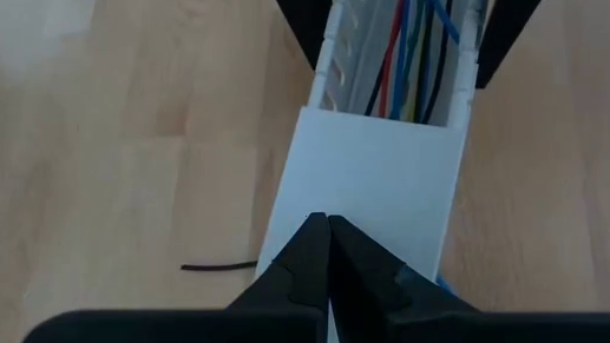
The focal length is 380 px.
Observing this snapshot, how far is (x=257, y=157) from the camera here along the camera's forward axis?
0.645 ft

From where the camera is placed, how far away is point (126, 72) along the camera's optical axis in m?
0.246

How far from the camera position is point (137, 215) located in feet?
0.691

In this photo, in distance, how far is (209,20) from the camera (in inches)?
9.31

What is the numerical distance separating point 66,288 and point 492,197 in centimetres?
22.4

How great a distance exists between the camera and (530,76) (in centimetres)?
17.0

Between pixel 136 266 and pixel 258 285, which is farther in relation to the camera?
pixel 136 266

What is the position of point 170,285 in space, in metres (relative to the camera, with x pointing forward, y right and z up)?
(0.191, -0.068, -0.057)

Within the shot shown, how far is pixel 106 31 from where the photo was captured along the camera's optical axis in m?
0.264

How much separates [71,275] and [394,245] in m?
0.195

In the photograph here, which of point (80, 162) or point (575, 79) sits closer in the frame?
point (575, 79)

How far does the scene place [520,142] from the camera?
6.42 inches

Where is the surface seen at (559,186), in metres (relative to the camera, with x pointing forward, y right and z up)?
(0.153, 0.101, -0.006)

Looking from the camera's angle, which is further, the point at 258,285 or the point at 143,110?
the point at 143,110

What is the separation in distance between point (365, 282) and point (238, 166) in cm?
13.9

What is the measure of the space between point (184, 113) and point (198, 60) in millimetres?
35

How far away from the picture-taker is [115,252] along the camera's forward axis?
0.208m

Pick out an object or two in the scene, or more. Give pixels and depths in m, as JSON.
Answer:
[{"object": "flat white cover", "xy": [376, 200], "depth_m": 0.107}]
